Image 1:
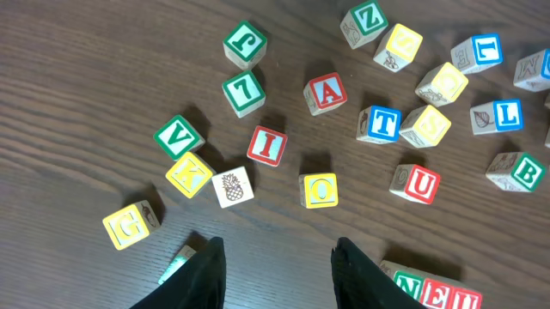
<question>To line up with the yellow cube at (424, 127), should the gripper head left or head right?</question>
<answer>right</answer>
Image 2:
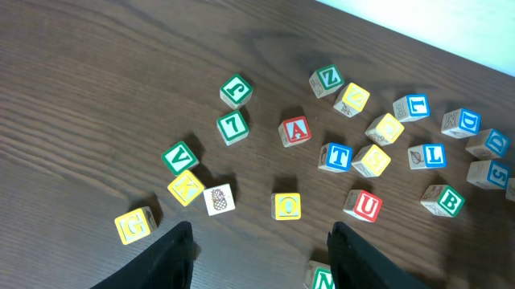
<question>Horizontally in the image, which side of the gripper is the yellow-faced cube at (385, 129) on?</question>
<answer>right</answer>
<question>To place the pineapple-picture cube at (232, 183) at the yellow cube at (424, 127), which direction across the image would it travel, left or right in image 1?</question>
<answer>right</answer>
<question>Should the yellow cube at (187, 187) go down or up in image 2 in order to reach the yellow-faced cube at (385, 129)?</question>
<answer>up</answer>
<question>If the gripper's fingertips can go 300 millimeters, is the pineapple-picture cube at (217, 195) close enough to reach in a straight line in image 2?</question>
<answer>Yes</answer>
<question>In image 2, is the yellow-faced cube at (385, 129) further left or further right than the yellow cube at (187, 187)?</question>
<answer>right</answer>
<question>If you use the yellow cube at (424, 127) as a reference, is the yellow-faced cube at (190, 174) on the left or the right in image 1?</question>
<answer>left</answer>
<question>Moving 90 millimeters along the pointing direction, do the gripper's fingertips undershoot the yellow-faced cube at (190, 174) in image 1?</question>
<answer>Yes</answer>
